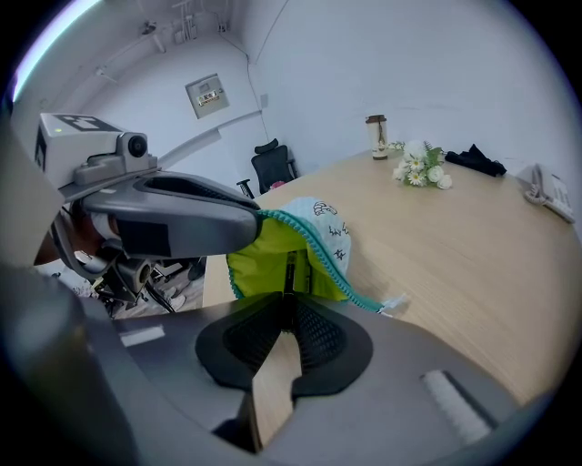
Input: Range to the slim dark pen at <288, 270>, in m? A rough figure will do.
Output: In camera coordinates, the slim dark pen at <288, 270> has a depth of 0.12 m.
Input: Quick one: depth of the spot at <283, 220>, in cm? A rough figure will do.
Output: The distance from the camera to the spot at <283, 220> is 8 cm.
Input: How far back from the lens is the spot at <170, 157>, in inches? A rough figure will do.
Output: From the lens, the spot at <170, 157> is about 60 in away.
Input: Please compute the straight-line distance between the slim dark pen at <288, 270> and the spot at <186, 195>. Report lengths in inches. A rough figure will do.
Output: A straight line from the slim dark pen at <288, 270> to the spot at <186, 195> would be 4 in long.
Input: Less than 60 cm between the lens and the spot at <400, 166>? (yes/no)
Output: Yes.
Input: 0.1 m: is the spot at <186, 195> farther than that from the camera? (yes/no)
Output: No.
